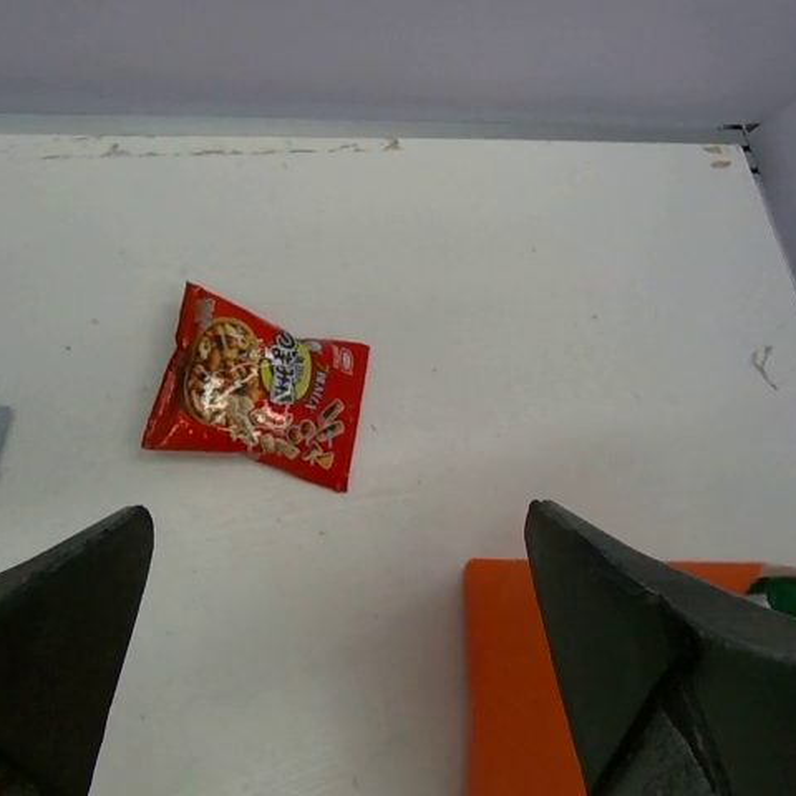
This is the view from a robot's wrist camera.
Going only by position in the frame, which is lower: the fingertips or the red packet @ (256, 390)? the fingertips
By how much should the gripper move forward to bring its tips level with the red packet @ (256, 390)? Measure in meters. 0.214 meters
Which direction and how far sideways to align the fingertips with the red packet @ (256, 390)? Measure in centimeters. left 7.0 centimeters
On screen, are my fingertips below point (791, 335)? yes
